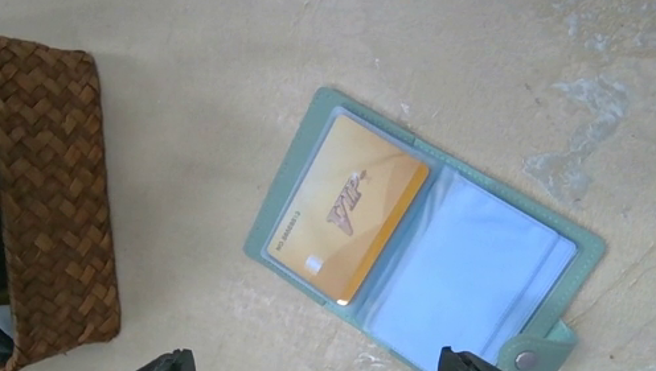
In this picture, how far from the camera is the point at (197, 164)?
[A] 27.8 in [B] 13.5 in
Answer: B
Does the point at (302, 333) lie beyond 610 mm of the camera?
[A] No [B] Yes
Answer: A
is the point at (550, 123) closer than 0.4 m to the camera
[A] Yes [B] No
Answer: A
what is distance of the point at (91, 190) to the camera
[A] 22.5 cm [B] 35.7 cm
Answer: B
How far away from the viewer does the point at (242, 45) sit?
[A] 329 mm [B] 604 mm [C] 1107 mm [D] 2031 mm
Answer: A
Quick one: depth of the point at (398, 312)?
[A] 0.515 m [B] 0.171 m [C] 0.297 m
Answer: C
